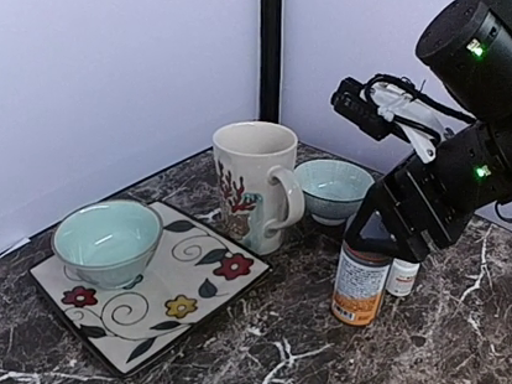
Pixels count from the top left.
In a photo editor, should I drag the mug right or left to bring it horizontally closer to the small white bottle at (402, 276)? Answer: right
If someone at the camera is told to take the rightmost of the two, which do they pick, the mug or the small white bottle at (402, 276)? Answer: the small white bottle
